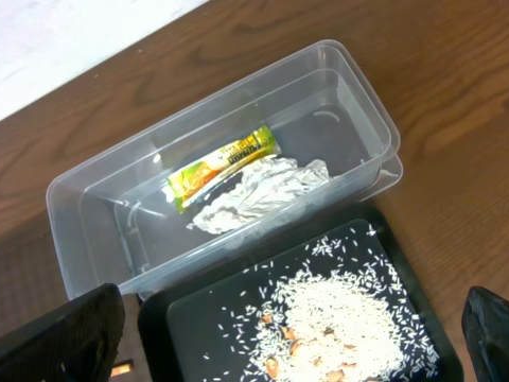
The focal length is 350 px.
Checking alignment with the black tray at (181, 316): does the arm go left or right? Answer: left
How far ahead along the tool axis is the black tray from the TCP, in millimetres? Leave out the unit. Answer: 211
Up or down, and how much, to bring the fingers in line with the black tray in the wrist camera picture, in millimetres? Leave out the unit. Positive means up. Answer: -212
